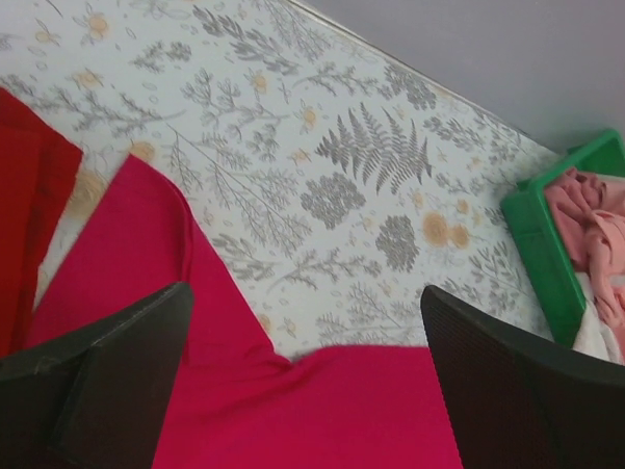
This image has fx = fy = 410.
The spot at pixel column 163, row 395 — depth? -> The spot at pixel column 163, row 395 sits about 12.2 cm away.
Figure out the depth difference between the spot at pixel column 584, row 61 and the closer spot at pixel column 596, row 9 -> 6.9 cm farther.
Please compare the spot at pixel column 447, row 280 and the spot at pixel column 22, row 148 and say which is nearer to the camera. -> The spot at pixel column 22, row 148 is closer to the camera.
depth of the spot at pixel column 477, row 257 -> Its depth is about 49.9 cm.
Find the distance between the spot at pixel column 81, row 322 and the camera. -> 28.1 cm, roughly.
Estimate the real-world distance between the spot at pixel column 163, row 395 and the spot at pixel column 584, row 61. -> Roughly 56.6 cm.
